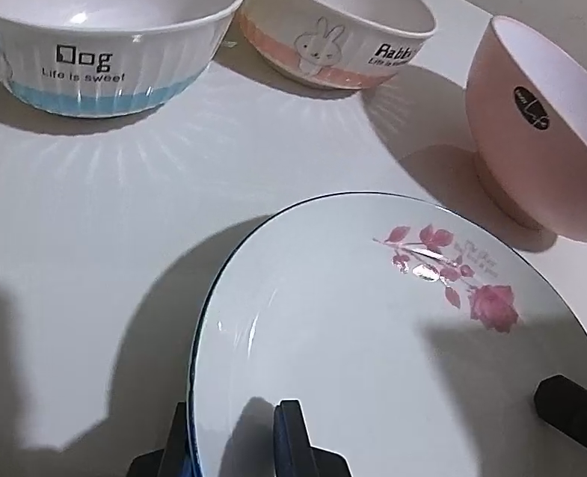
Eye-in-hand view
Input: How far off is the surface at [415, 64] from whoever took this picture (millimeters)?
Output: About 331 mm.
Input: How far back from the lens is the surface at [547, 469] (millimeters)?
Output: About 149 mm.
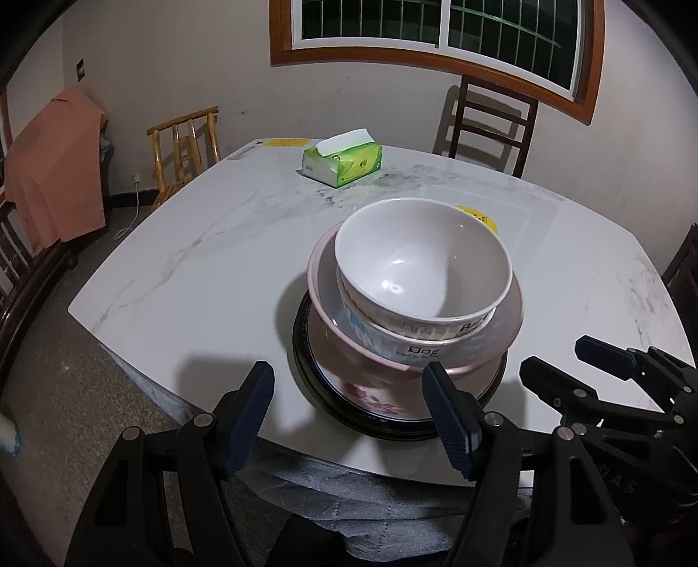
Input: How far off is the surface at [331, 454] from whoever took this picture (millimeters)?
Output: About 183 mm.
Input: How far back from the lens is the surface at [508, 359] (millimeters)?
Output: About 237 mm.
